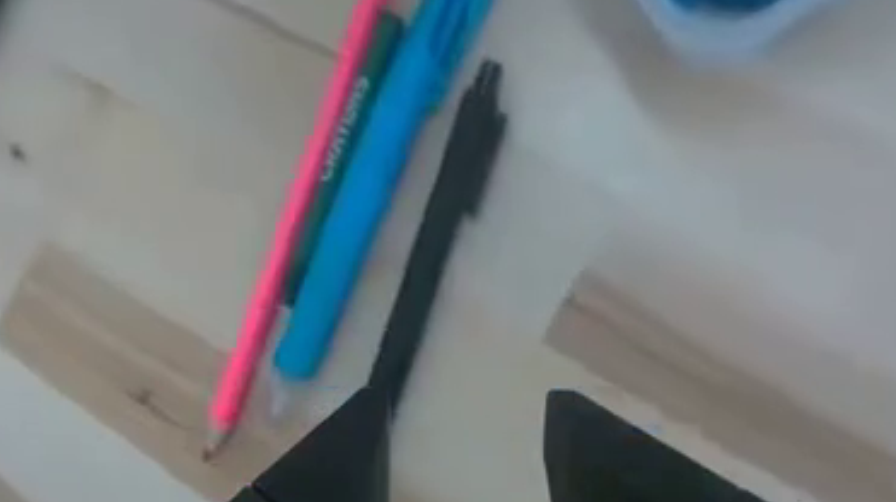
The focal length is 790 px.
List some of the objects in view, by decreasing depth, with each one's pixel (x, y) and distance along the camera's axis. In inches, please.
- green pencil: [387, 32]; 8.8 in
- black pen: [476, 136]; 8.5 in

